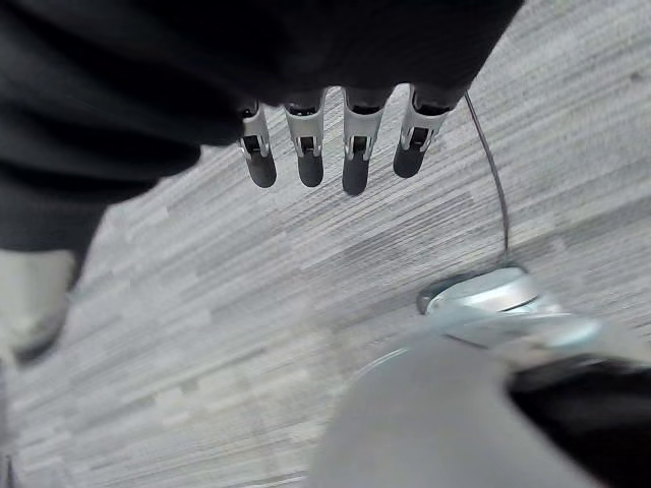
the point at (91, 437) distance from lens (mm) = 1118
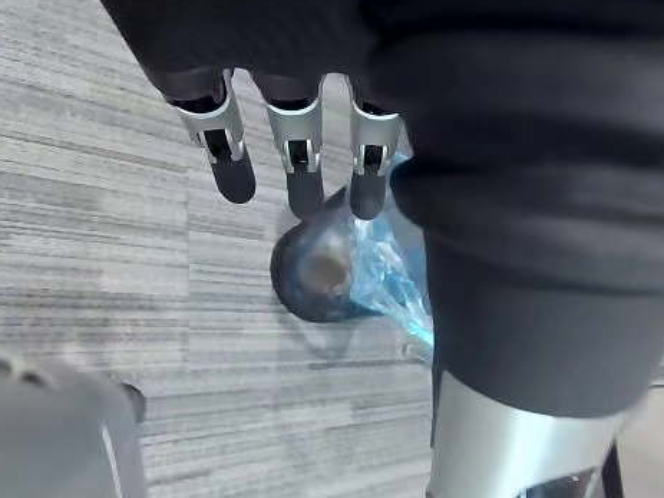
the point at (6, 157) distance from lens (mm) = 561
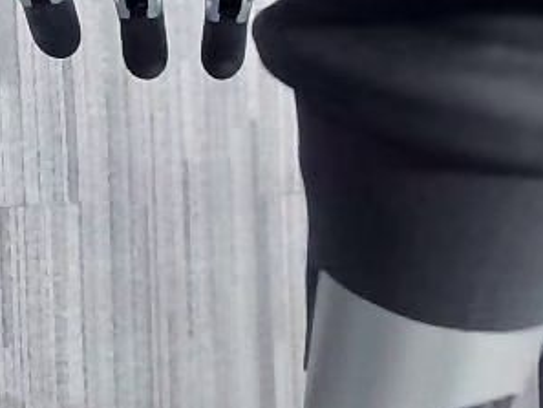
the point at (485, 277) distance from lens (mm) = 66
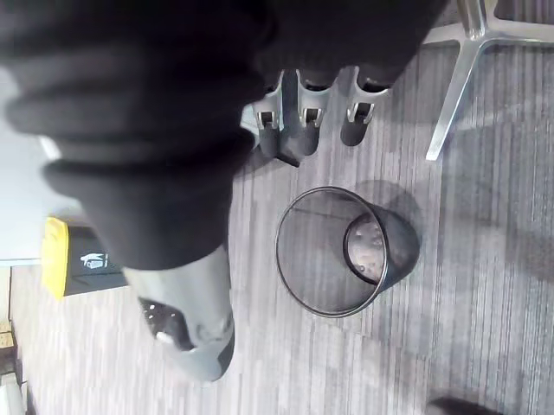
the point at (156, 249) distance from lens (mm) = 60
